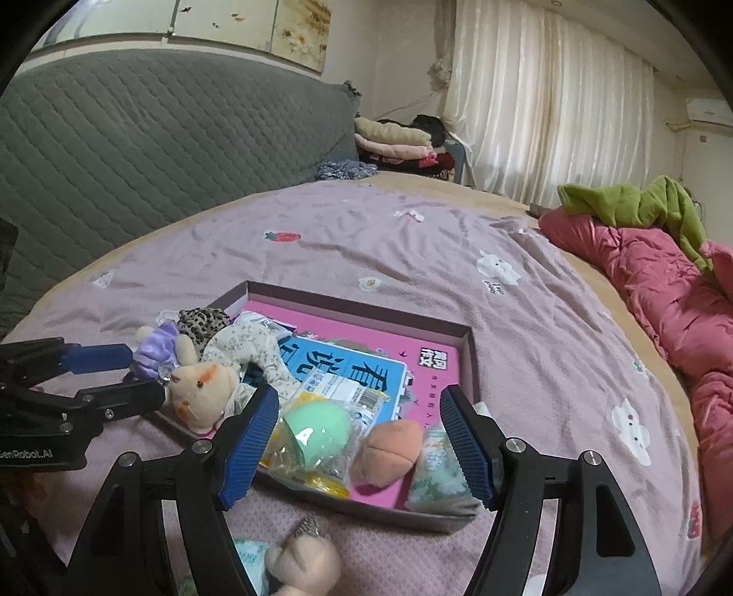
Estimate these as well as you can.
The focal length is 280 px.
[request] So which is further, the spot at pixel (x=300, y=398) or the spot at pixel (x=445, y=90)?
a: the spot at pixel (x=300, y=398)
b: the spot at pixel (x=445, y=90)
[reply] b
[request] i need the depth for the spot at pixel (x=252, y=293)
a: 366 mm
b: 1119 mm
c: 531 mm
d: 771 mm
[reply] a
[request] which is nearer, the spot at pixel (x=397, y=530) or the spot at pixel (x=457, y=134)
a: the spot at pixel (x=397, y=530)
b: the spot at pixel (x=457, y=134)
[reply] a
